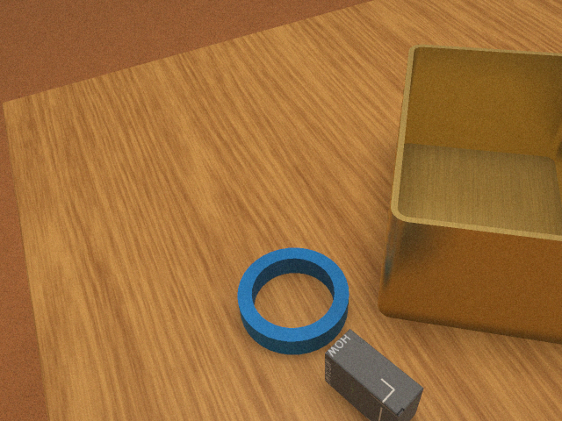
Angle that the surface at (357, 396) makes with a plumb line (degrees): 0
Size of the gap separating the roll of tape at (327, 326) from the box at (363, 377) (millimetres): 21
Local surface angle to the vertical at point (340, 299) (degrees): 90
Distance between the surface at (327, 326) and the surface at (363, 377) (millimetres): 70
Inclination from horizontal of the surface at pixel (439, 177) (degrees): 0
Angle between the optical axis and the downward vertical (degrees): 42
